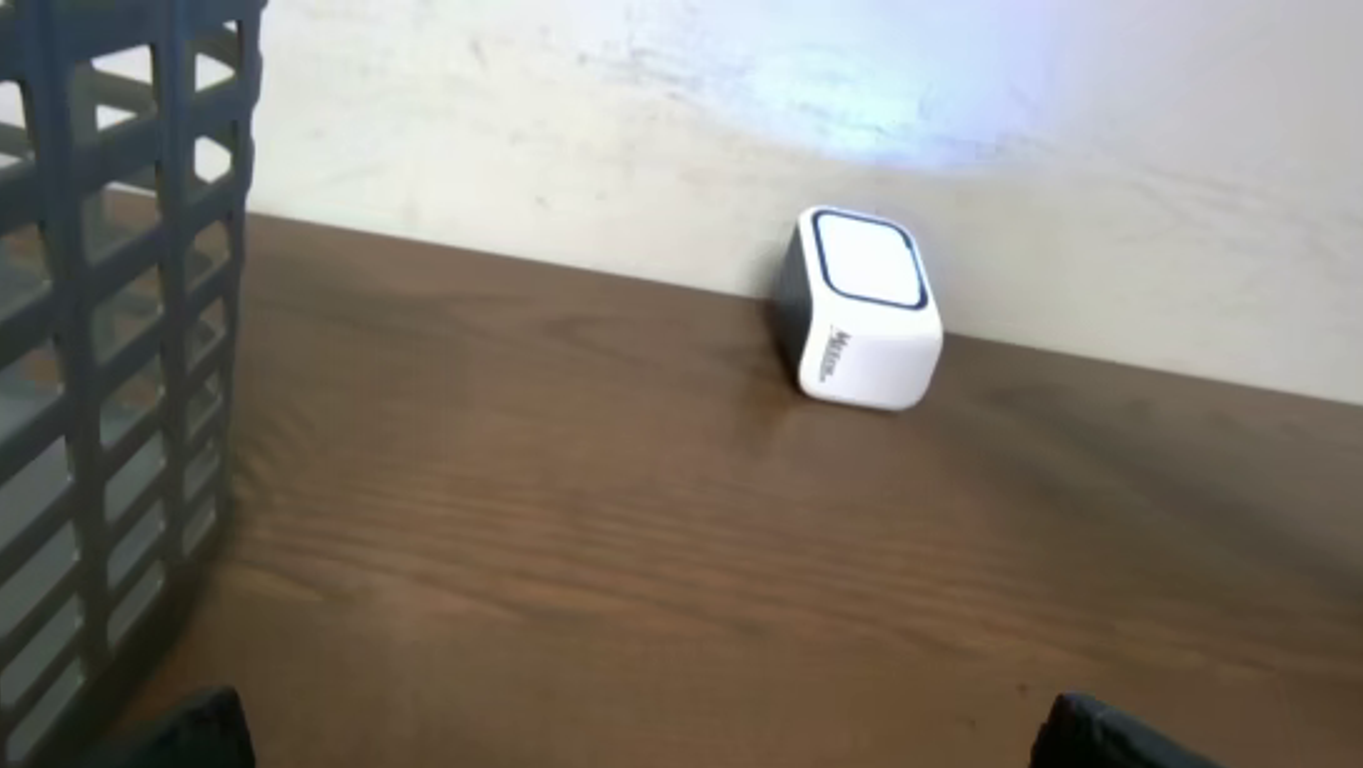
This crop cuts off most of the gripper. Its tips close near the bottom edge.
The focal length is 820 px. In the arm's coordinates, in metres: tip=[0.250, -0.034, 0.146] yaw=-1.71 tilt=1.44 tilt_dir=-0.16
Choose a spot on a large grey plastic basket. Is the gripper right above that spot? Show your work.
Large grey plastic basket: pixel (43, 116)
Where the gripper would land: below the picture
Offset right in the picture: about -0.107 m
Offset up in the picture: about 0.077 m
Picture right, in the arm's axes = (cos(yaw), sin(yaw)) = (cos(-1.71), sin(-1.71)) = (-0.139, -0.990)
Picture up, in the arm's axes = (-sin(yaw), cos(yaw)) = (0.990, -0.139)
Move = offset right * picture right + offset up * picture up = -0.107 * (-0.139, -0.990) + 0.077 * (0.990, -0.139) = (0.091, 0.095) m
Goal = tip + move = (0.250, -0.034) + (0.091, 0.095) = (0.341, 0.061) m
Distance to move = sqrt(0.091^2 + 0.095^2) = 0.132 m
Lined up (within 0.02 m)? 0.132 >= 0.02, so no
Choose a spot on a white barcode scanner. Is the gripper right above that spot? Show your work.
White barcode scanner: pixel (854, 301)
Where the gripper would land: below the picture
Offset right in the picture: about 0.150 m
Offset up in the picture: about 0.402 m
Picture right, in the arm's axes = (cos(yaw), sin(yaw)) = (cos(-1.71), sin(-1.71)) = (-0.139, -0.990)
Picture up, in the arm's axes = (-sin(yaw), cos(yaw)) = (0.990, -0.139)
Move = offset right * picture right + offset up * picture up = 0.150 * (-0.139, -0.990) + 0.402 * (0.990, -0.139) = (0.377, -0.204) m
Goal = tip + move = (0.250, -0.034) + (0.377, -0.204) = (0.627, -0.238) m
Distance to move = sqrt(0.377^2 + (-0.204)^2) = 0.429 m
Lined up (within 0.02 m)? 0.429 >= 0.02, so no
